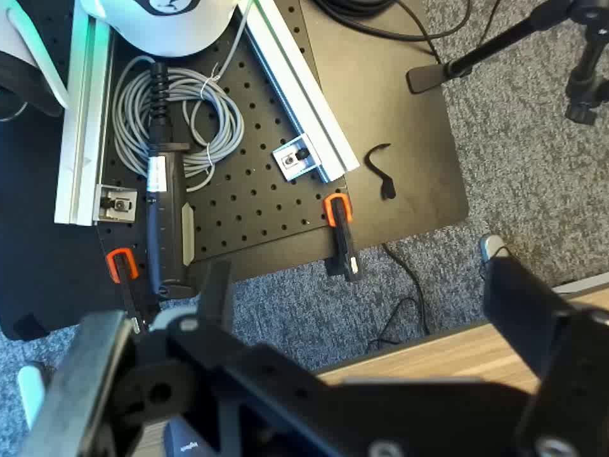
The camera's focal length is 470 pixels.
Seen from the camera, of the surface at (x=113, y=362) and the surface at (x=573, y=141) the further one is the surface at (x=573, y=141).
From the surface at (x=573, y=141) to the surface at (x=446, y=247) it is 0.52 metres.
The surface at (x=536, y=75) is at a depth of 1.46 metres.
The distance from the camera to the surface at (x=446, y=247) is 1.43 metres.
Looking through the camera, the surface at (x=257, y=322) is about 1.35 metres away.
The surface at (x=245, y=313) lies at roughly 1.34 metres from the camera.
In this image, the depth of the surface at (x=583, y=176) is roughly 1.51 metres.
The distance of the surface at (x=113, y=362) from the surface at (x=536, y=75) is about 1.63 metres.
